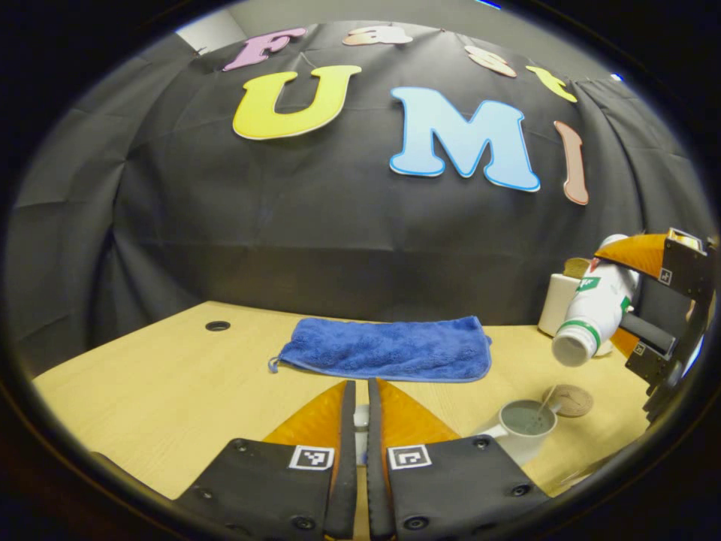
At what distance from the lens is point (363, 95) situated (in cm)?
46.7

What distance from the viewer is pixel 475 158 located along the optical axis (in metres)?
0.46

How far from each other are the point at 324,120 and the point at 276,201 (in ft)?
0.82

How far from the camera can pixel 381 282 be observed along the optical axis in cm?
53.3

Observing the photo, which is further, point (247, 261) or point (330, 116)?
point (247, 261)

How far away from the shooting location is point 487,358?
0.34 metres

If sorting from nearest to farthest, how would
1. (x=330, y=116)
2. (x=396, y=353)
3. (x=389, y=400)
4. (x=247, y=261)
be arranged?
(x=389, y=400) → (x=396, y=353) → (x=330, y=116) → (x=247, y=261)

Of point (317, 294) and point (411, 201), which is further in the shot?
point (317, 294)

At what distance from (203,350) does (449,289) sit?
1.730ft

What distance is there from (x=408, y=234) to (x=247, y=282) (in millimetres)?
420

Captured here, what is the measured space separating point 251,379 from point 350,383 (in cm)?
23.0

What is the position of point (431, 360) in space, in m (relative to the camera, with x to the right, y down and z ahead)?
(0.111, 0.159, 0.336)

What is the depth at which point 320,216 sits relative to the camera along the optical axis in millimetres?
519

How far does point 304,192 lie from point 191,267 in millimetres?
397

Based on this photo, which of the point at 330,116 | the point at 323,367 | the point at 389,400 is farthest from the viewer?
the point at 330,116

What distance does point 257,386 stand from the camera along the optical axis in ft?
0.86

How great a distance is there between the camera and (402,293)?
1.748ft

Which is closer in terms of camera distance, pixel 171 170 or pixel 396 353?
pixel 396 353

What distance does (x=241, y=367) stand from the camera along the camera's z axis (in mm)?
300

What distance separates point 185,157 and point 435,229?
2.304 ft

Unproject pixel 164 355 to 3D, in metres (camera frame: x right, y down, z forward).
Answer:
(-0.327, 0.161, 0.272)

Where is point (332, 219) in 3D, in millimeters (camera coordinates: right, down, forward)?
(-63, -131, 518)

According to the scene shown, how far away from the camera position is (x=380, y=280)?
1.746 feet
